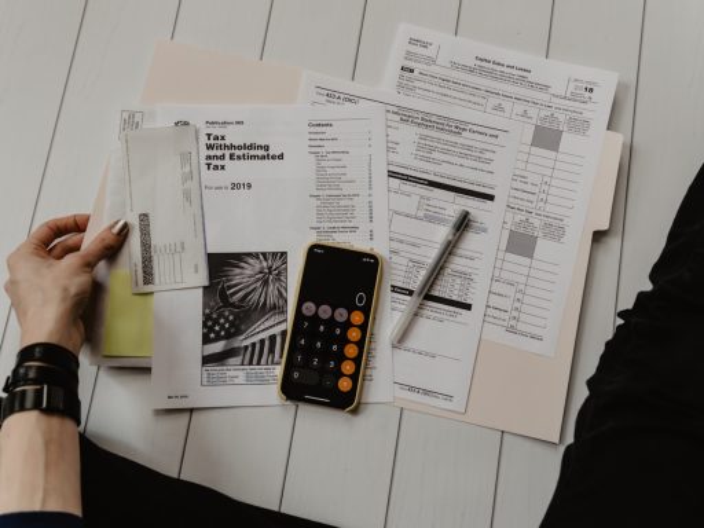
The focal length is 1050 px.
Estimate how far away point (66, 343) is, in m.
0.90
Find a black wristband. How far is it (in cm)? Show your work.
Location: (48, 356)
Endpoints: (18, 352), (77, 360)
Apparent size = √((77 - 18)² + (360 - 352)²) = 60 px
Real size ≈ 5.0 cm
Depth = focal length · real size / apparent size = 1050 · 5.0 / 60 = 87.5 cm
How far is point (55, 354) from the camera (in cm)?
88.6
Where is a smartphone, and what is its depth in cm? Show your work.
Location: (330, 326)
Endpoints: (316, 403), (345, 246)
Apparent size = √((345 - 316)² + (403 - 246)²) = 160 px
Real size ≈ 14.3 cm
Depth = focal length · real size / apparent size = 1050 · 14.3 / 160 = 93.8 cm
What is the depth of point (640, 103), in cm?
98.7
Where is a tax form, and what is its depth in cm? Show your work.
Location: (421, 223)
Endpoints: (424, 102), (454, 410)
Apparent size = √((454 - 424)² + (410 - 102)²) = 309 px
Real size ≈ 28.5 cm
Depth = focal length · real size / apparent size = 1050 · 28.5 / 309 = 96.8 cm
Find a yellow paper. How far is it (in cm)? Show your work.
Location: (127, 319)
Endpoints: (123, 270), (131, 356)
Apparent size = √((131 - 123)² + (356 - 270)²) = 86 px
Real size ≈ 7.8 cm
Depth = focal length · real size / apparent size = 1050 · 7.8 / 86 = 95.2 cm
